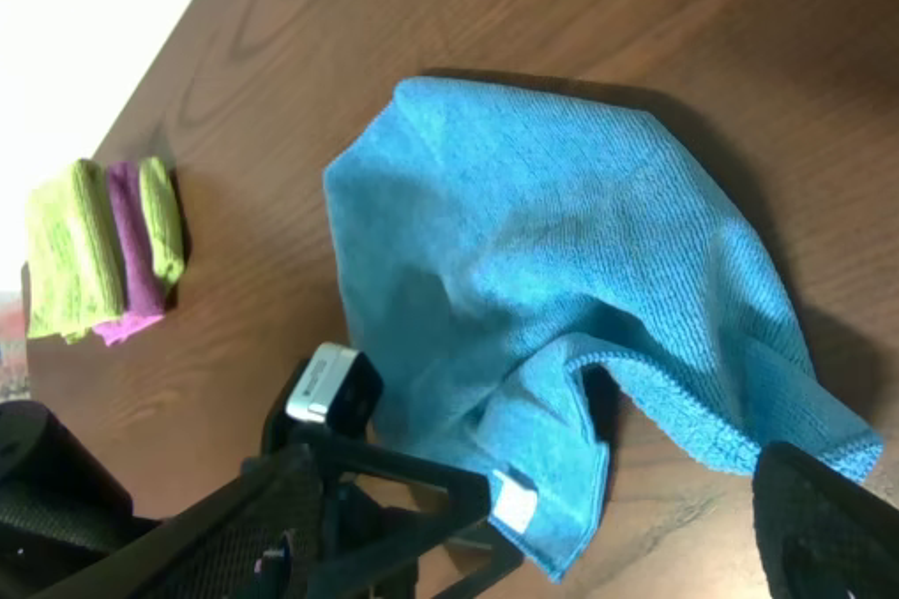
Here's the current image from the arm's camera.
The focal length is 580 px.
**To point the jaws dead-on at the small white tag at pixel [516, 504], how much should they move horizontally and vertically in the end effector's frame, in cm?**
left: 0.6, then down: 14.8

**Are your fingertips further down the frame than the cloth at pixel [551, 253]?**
yes

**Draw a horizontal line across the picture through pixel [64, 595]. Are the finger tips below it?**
no

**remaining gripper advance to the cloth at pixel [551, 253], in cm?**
14.8

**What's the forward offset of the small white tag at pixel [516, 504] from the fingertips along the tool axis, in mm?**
139

